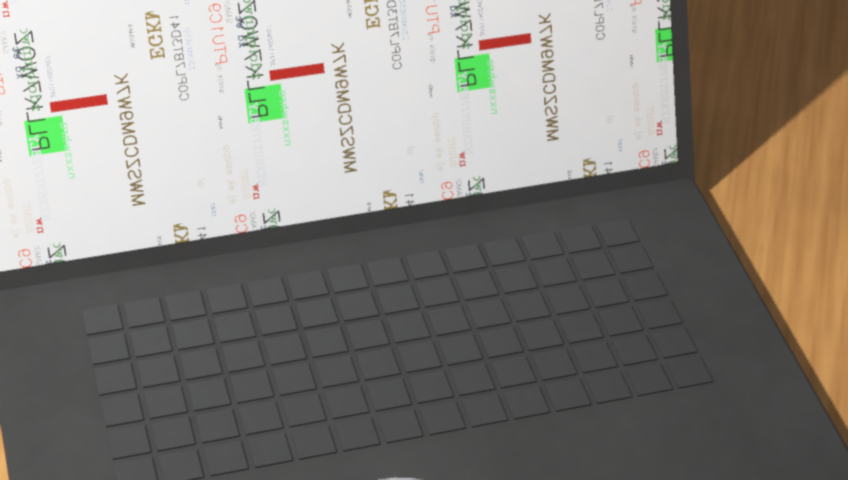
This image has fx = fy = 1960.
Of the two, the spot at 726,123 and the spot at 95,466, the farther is the spot at 726,123.
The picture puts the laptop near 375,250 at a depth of 93 cm.
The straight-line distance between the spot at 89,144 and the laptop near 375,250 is 14 cm.
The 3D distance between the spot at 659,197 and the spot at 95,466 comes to 31 cm.
